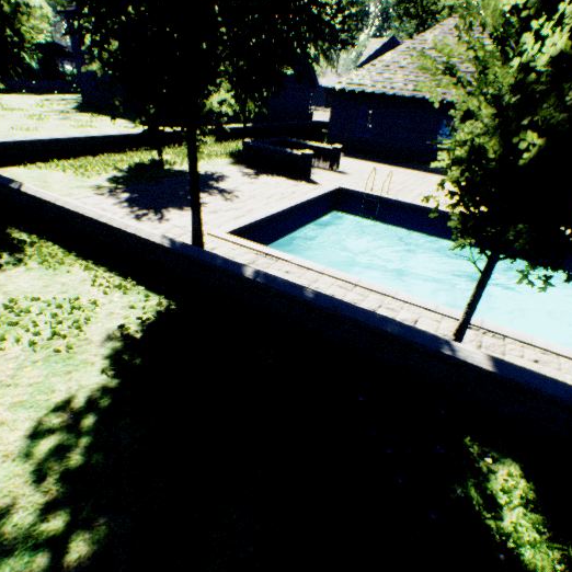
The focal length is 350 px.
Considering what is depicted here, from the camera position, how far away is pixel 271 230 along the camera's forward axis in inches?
455

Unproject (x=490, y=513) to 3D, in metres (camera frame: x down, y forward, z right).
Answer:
(2.34, 3.42, 2.10)

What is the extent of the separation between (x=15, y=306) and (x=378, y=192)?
519 inches

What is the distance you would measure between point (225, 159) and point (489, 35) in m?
16.2

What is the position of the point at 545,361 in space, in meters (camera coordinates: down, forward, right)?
(1.27, 5.79, 4.36)

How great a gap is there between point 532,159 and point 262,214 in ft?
27.2

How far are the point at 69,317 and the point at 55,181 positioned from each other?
8.92m

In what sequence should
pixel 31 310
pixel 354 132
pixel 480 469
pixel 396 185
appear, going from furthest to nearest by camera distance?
1. pixel 354 132
2. pixel 396 185
3. pixel 31 310
4. pixel 480 469

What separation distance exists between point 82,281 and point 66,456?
13.1ft

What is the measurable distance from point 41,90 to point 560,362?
49.8 meters

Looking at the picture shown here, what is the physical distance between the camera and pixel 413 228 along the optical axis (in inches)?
558

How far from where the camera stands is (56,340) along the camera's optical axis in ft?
17.1

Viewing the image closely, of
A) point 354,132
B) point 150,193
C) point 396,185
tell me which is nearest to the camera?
point 150,193

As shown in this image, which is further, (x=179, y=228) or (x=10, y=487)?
(x=179, y=228)

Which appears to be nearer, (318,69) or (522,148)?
(522,148)

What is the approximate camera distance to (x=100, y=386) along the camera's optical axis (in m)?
4.50

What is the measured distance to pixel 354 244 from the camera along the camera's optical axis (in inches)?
622

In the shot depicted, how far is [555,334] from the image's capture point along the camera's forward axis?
10.0m

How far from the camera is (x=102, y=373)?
4.68m

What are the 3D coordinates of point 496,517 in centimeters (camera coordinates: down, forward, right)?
(236, 338, 215)

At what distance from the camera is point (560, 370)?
18.3 feet

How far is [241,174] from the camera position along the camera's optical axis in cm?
1559

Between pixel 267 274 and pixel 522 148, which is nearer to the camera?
pixel 522 148
